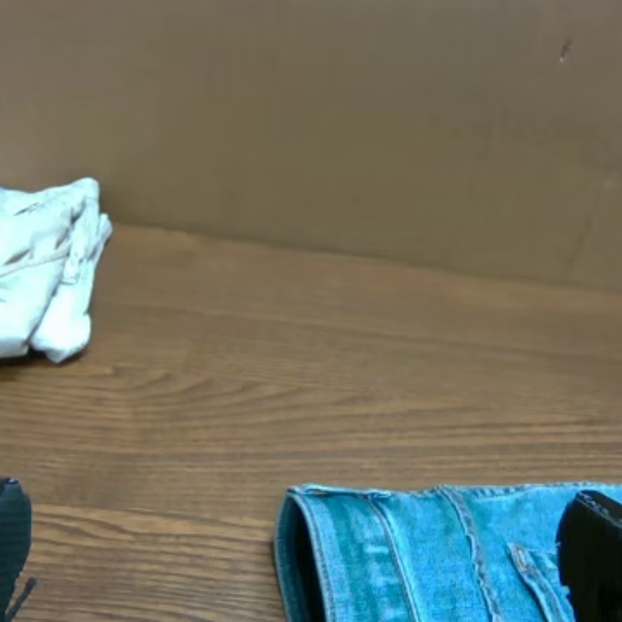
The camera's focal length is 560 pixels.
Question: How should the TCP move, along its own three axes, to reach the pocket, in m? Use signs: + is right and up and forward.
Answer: (+0.116, -0.157, +0.121)

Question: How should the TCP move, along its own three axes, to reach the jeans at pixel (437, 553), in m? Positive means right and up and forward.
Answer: (+0.063, -0.137, +0.109)

